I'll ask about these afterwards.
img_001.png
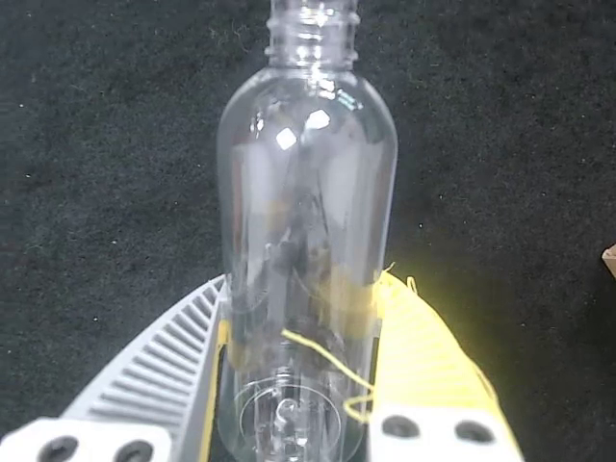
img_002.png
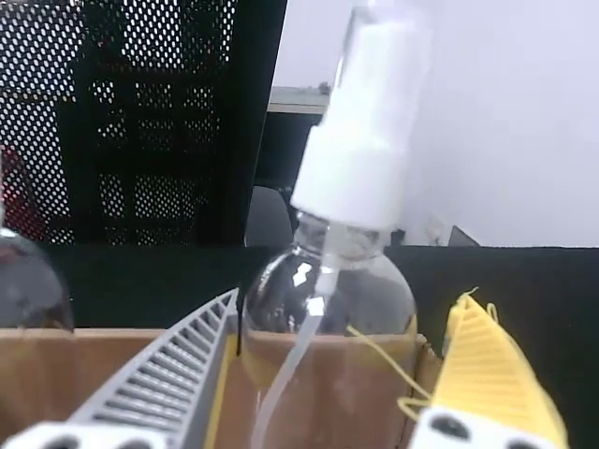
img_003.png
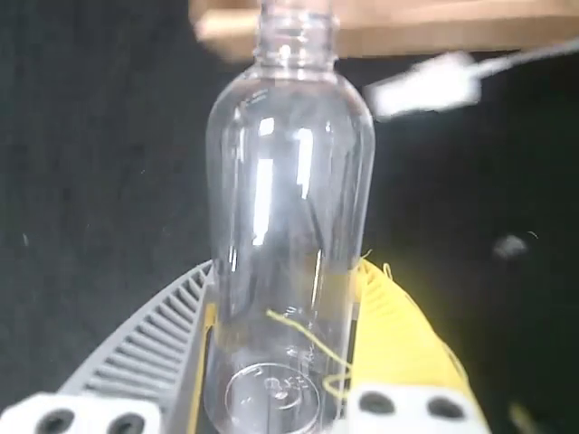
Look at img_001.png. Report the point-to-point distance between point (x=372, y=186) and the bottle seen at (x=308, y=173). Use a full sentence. As the crow flies, point (x=372, y=186) to the bottle seen at (x=308, y=173) is 1.7 centimetres.
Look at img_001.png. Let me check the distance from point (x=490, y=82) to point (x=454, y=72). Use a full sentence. The segment joining point (x=490, y=82) and point (x=454, y=72) has a length of 1.6 centimetres.
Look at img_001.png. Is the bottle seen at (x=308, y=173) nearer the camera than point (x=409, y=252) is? Yep.
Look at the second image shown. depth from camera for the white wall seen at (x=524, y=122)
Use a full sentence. The z-distance from the camera to the white wall seen at (x=524, y=122) is 102.3 centimetres.
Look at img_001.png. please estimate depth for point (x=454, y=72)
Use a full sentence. Point (x=454, y=72) is at a depth of 18.9 centimetres.
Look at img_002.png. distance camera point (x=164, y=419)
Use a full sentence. Point (x=164, y=419) is at a depth of 7.9 centimetres.
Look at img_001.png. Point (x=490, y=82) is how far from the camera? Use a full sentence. From where the picture was taken, point (x=490, y=82) is about 18.9 centimetres away.
